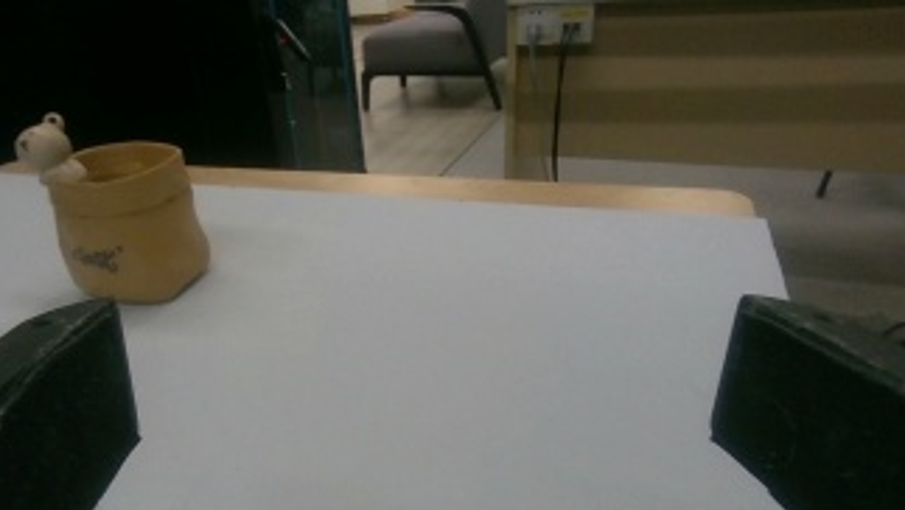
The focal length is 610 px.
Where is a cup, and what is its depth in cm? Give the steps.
Location: (135, 253)
Edges: (59, 244), (191, 206)
Span in pixels = √((191 - 59)² + (244 - 206)²) = 137 px
Real span ≈ 7.9 cm
Distance from the camera = focal length · real span / span in pixels = 610 · 7.9 / 137 = 35.2 cm
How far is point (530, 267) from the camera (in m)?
0.354
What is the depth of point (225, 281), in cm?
38.0
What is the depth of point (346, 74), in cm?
207.1
